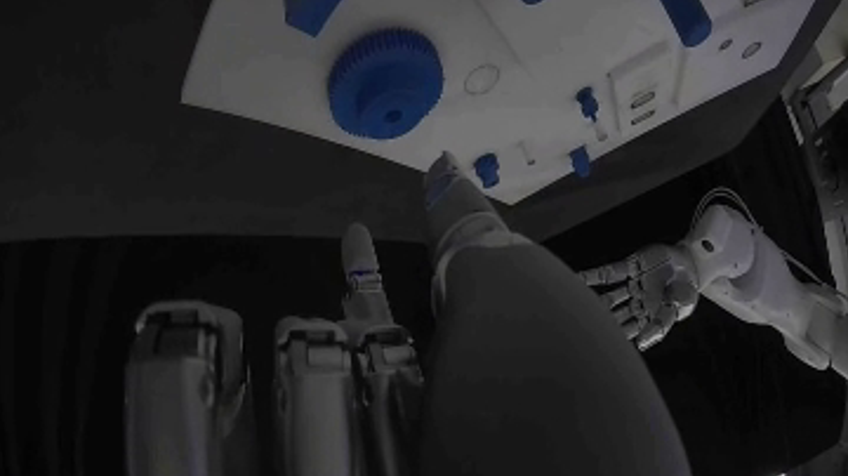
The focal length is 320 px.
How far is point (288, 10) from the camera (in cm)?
8.1
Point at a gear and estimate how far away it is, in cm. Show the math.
Location: (385, 86)
Endpoints: (385, 29), (385, 140)
Apparent size = 140 - 29 = 111 px
Physical size ≈ 5.0 cm
Depth = focal length · physical size / apparent size = 320 · 5.0 / 111 = 14.4 cm
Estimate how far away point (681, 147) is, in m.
0.40
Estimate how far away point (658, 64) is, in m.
0.18
